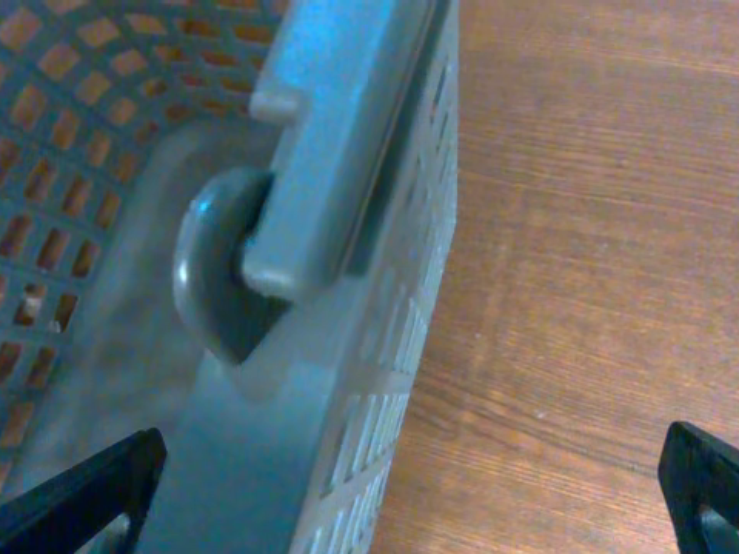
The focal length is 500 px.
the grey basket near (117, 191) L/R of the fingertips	Left.
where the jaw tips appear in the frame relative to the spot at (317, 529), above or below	Above.
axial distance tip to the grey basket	26 cm.
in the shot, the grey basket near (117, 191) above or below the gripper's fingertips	Above.
